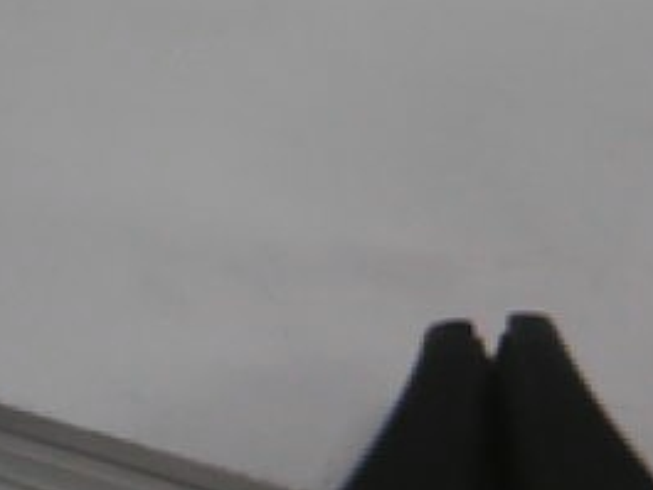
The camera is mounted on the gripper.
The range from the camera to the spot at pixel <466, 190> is 18.7 cm.
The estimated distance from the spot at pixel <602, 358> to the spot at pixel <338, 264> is 4.3 cm.
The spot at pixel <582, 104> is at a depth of 18.4 cm.
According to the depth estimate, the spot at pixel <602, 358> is 18.2 cm from the camera.
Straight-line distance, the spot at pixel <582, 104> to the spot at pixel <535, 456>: 10.5 cm.
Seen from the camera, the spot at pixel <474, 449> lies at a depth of 9.0 cm.
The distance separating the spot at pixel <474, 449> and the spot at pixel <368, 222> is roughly 10.2 cm.
